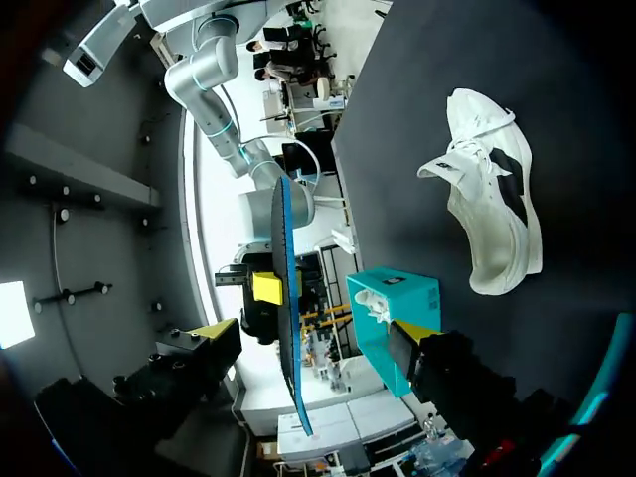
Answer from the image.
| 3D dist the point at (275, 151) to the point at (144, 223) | 2.41 m |
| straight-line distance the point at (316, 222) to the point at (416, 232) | 2.79 m |
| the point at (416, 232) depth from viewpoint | 0.48 m |
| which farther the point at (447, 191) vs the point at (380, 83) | the point at (380, 83) |
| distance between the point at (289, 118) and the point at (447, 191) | 3.13 m |
